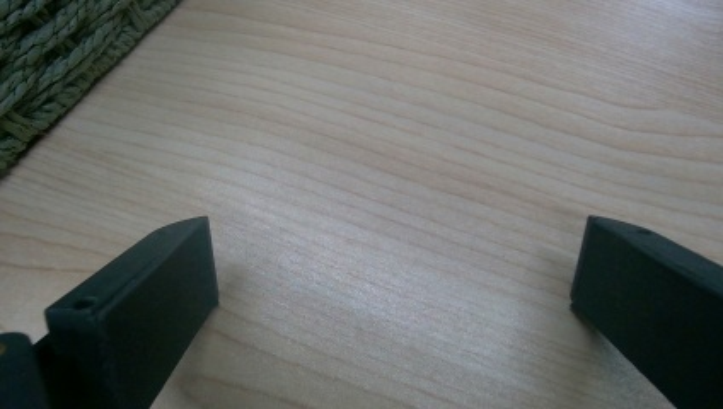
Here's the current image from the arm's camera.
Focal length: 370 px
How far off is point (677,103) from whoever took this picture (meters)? 0.126
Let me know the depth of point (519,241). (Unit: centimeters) 10.4
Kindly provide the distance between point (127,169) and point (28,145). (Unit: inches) 1.4
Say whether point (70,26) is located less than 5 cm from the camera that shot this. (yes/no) no
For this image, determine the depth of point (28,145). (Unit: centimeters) 11.8
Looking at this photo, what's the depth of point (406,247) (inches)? 4.1
